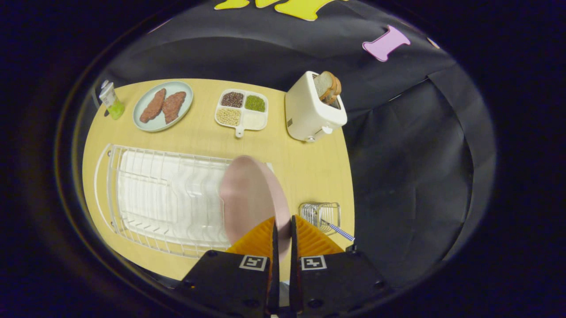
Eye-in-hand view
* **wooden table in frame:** yes
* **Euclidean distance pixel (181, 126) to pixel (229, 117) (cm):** 15.5
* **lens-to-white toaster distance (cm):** 34.4
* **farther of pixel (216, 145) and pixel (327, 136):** pixel (327, 136)
